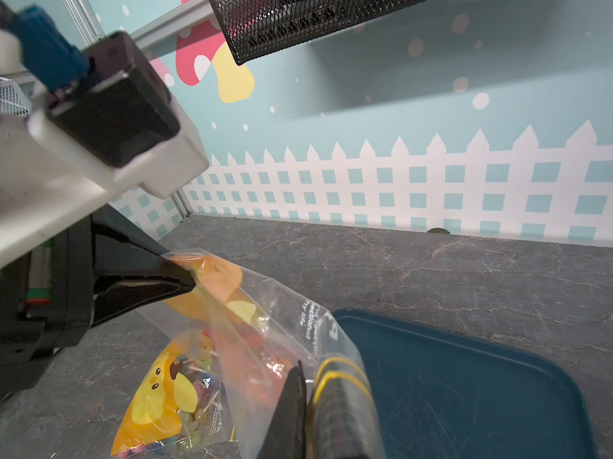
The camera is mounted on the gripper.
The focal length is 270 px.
Estimate the distance from the fingertips to the blue tray at pixel (x=482, y=411). Report lengths in cm.

27.0 centimeters

Tell me which way, left or right, the TCP should go for the ziploc bag at pixel (x=176, y=416).

left

vertical distance from gripper axis to the ziploc bag at pixel (x=176, y=416) (end-effector frame)? Report lengths in cm.

down: 22.7 centimeters

how far is the ziploc bag at pixel (x=176, y=416) in front of gripper along the direction its pointing
Report lengths in cm.

12.7 centimeters

